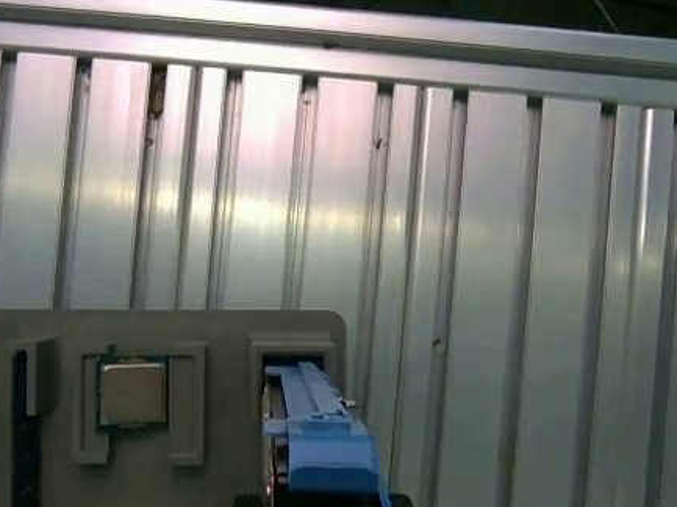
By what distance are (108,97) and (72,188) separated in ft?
0.169

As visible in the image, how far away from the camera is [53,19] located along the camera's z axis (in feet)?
1.055

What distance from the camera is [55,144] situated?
315 mm

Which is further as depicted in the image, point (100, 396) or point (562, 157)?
point (562, 157)

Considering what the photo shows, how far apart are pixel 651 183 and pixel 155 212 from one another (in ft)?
0.864

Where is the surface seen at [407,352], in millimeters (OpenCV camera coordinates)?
(35, 52, 328)

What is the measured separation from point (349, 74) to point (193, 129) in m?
0.087

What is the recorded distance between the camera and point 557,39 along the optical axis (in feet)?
1.131

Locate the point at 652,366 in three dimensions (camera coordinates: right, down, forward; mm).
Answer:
(166, 60, 341)

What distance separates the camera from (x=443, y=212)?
336mm

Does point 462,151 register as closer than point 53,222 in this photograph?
No

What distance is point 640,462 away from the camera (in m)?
0.336

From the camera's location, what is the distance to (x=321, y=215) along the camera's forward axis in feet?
1.075

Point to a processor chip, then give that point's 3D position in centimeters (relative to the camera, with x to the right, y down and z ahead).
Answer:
(138,391), at (-9.8, 6.8, 29.4)

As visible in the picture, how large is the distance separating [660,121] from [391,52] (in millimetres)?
148

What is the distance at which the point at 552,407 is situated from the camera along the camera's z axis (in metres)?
0.333

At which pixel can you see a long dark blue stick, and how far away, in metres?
[24, 462], 0.279 metres

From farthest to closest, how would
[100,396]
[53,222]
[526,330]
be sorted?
[526,330], [53,222], [100,396]

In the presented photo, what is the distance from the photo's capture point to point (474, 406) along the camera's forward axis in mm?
329
